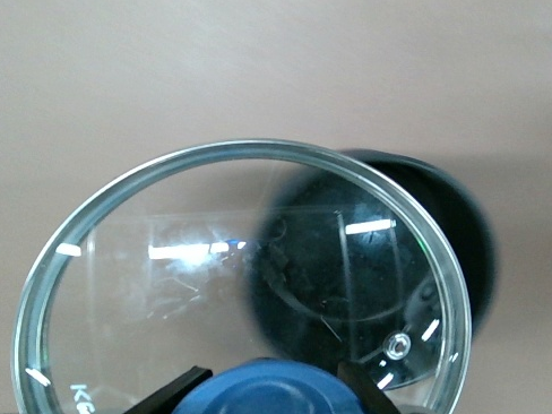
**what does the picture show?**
A wrist camera view of a clear glass lid overlapping a dark round container on a beige surface, with a blue round part and black fingers at the bottom edge.

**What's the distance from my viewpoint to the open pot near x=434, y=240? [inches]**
roughly 6.9 in

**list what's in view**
glass lid, dark round container, blue round part, black gripper fingers, beige surface

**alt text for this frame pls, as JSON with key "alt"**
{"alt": "Clear round glass lid in front of a dark round container on a plain beige surface"}

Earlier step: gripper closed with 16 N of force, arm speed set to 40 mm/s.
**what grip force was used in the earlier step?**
16 N

